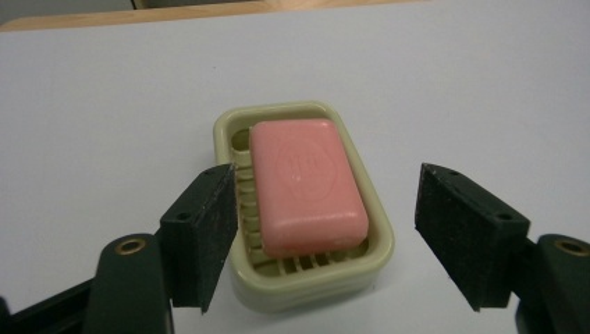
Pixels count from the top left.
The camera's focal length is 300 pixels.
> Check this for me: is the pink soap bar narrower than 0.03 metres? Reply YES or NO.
NO
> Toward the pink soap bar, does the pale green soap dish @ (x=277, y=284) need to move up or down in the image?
up
